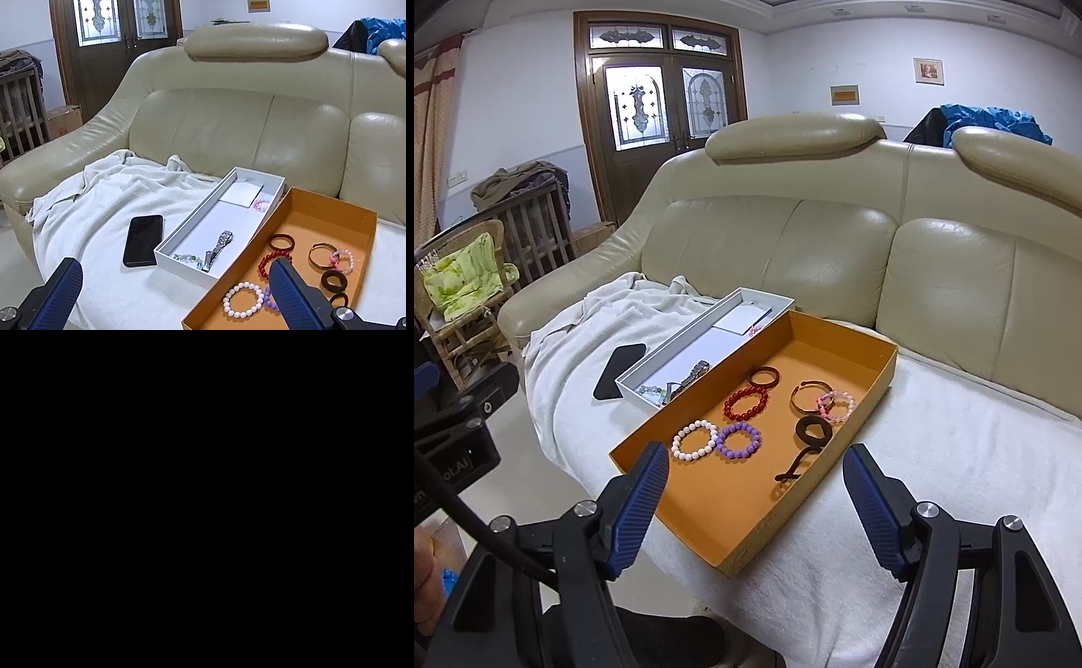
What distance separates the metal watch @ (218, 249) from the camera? 0.464 m
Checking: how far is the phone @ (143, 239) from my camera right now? 0.499 m
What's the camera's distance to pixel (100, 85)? 2.955 m
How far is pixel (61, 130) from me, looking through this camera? 2.162 m
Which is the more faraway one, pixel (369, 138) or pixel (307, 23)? pixel (307, 23)
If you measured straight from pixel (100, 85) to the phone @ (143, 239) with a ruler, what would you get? 2.945 m
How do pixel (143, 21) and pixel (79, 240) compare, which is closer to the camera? pixel (79, 240)
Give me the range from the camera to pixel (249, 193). 0.626 m
